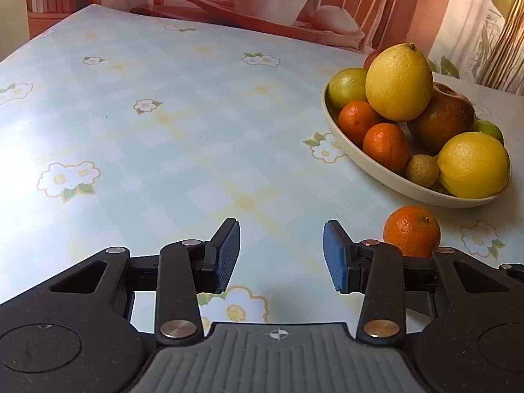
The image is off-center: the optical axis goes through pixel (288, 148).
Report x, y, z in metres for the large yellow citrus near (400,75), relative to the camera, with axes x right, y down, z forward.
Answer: (0.092, -0.053, 0.248)
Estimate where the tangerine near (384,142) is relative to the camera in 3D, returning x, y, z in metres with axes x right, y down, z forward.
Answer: (0.080, -0.002, 0.253)
